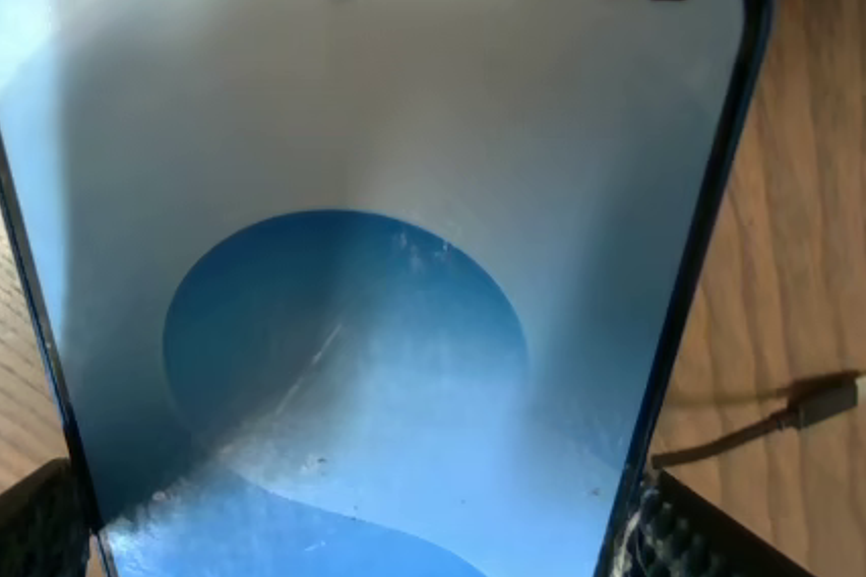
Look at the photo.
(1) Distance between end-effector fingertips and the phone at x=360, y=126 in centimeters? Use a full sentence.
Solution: The phone lies roughly 5.7 cm from the fingertips.
